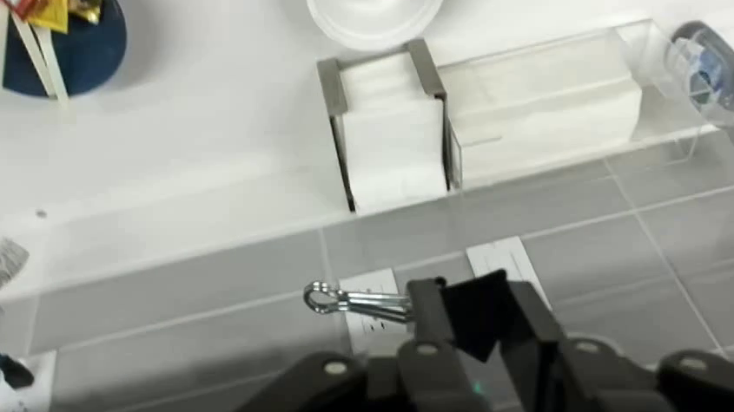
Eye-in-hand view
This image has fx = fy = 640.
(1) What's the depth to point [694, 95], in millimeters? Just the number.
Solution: 867
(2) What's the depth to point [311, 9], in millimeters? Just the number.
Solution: 712
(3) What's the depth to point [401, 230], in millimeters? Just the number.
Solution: 898
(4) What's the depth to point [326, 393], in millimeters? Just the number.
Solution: 111
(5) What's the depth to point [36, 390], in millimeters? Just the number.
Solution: 794
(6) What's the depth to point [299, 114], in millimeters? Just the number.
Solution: 859
